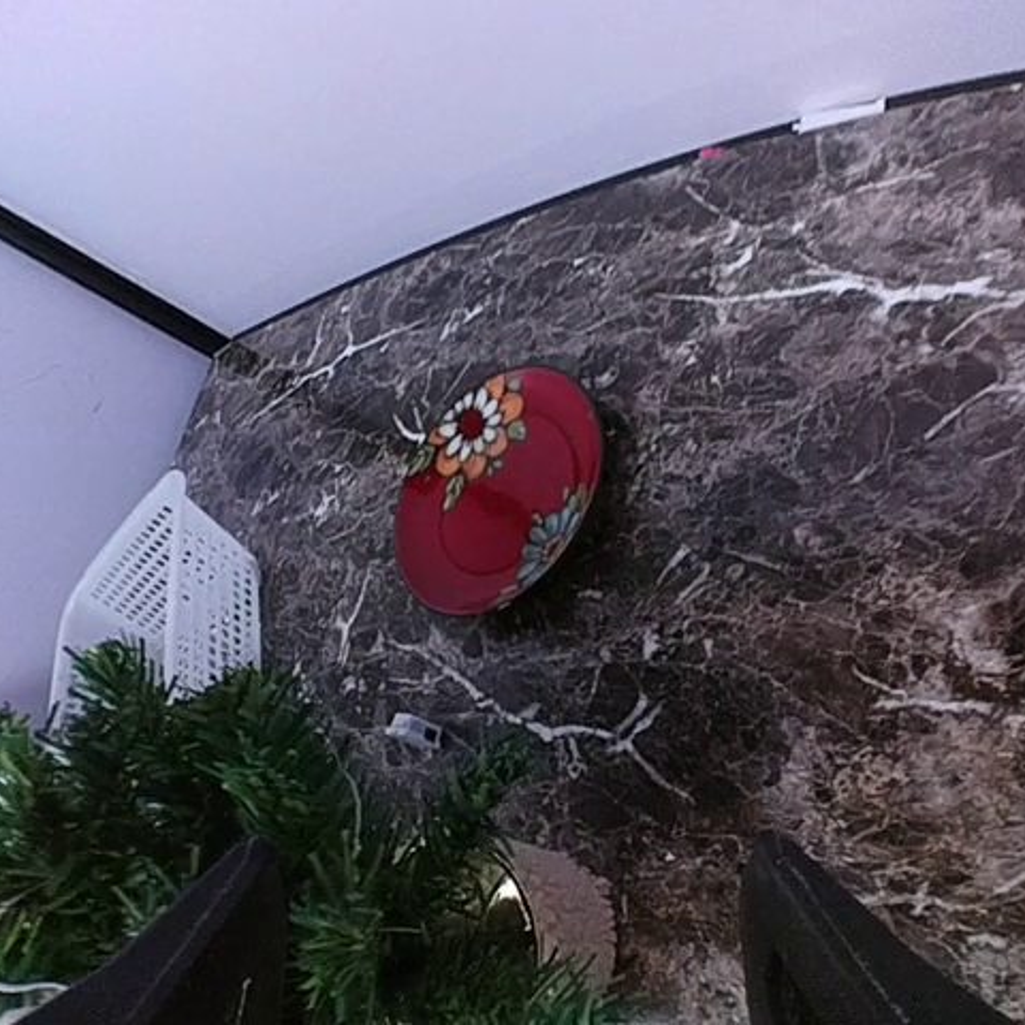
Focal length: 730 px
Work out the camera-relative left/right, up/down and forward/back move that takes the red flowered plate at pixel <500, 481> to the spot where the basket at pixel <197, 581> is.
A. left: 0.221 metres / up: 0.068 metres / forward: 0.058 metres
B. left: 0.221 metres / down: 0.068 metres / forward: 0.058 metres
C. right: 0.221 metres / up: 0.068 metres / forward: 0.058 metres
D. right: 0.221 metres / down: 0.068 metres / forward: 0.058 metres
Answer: B. left: 0.221 metres / down: 0.068 metres / forward: 0.058 metres
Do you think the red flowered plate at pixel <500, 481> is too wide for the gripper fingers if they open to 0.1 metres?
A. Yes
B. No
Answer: A. Yes
